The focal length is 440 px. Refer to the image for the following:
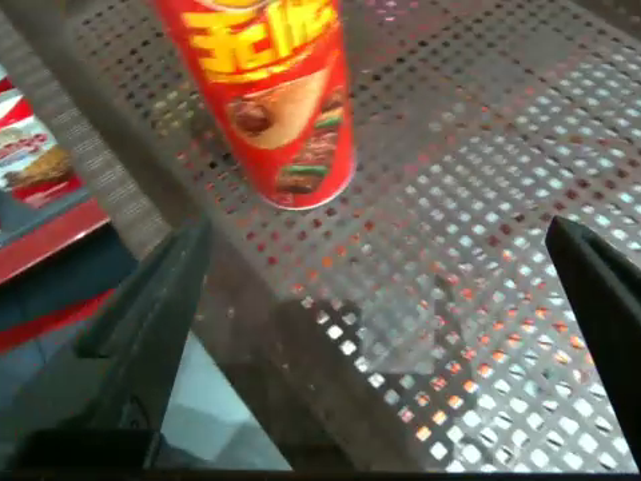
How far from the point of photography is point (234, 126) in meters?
0.20

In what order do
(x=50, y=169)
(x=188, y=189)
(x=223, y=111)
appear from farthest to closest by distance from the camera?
(x=50, y=169) > (x=188, y=189) > (x=223, y=111)

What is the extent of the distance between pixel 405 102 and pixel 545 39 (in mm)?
110

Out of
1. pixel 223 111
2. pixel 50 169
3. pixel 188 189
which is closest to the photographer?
pixel 223 111

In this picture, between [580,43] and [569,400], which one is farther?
[580,43]

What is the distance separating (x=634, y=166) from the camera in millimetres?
248

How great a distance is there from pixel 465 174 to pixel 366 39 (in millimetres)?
125

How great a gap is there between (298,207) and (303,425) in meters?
0.12

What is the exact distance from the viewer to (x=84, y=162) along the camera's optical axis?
20.7 centimetres

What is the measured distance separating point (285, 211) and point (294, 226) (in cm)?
1.1

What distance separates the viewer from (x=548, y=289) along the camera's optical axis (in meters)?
0.23

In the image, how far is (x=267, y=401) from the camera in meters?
0.19

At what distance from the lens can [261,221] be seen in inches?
10.29

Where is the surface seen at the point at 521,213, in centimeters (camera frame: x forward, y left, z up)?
(24.7, -11.7, 1.6)

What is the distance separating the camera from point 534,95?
27.5 cm

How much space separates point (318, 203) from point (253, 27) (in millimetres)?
126

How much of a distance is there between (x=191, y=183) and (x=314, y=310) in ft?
0.37

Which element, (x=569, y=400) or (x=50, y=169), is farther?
(x=50, y=169)

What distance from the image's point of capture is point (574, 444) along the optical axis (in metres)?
0.20

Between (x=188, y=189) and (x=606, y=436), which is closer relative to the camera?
(x=606, y=436)

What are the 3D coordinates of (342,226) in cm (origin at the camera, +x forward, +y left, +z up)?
(25.7, -1.3, 0.8)

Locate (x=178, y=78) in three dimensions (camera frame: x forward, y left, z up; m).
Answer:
(0.312, 0.099, 0.113)

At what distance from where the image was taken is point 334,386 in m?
0.21
